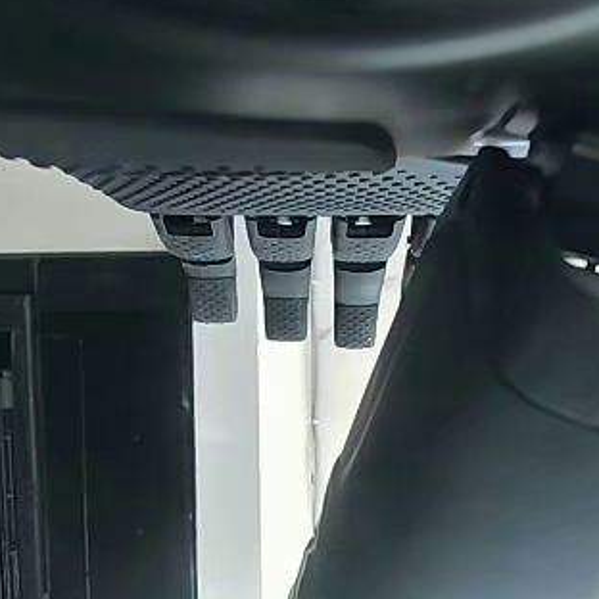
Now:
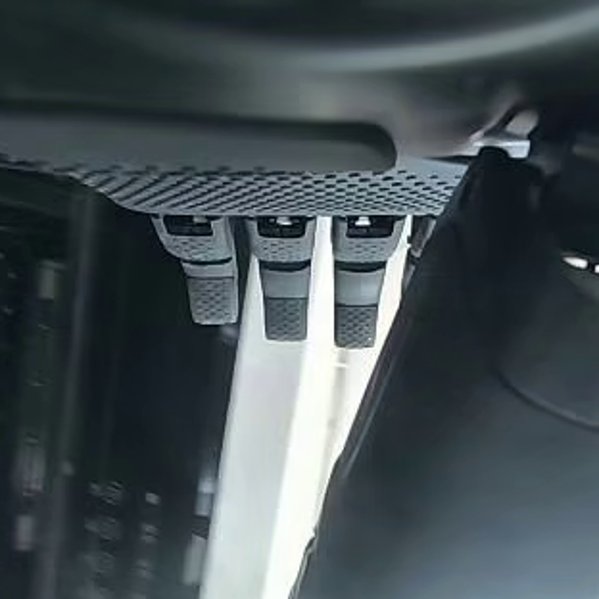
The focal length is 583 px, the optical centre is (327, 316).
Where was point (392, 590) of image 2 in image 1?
moved
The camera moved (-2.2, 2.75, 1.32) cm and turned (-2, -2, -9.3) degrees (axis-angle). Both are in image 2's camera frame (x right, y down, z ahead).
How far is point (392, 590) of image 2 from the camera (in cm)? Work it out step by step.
In image 1: it moved, so can't triangulate
Depth by eye ≈ 8.1 cm
